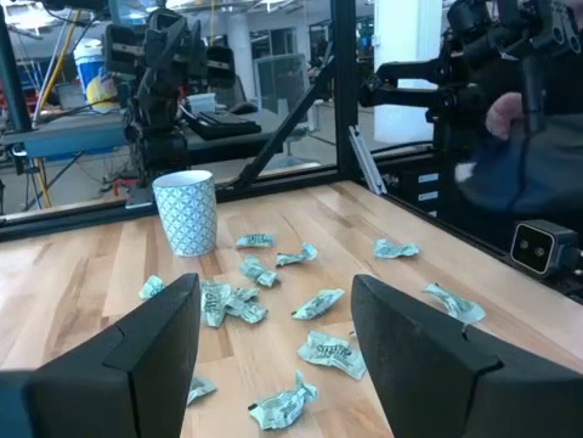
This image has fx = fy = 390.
How far left/right must the TCP travel to sit in line with the cup at (185, 196)? Roughly is fine. Use a full sentence.
The side-to-side move that centers the gripper on the cup at (185, 196) is 8 cm to the left.
How far does the hand have to reach forward to get level with the cup at (185, 196)? Roughly is fine. Use a full sentence.
The fingertips would draw level with the cup at (185, 196) after a forward move of 38 cm.
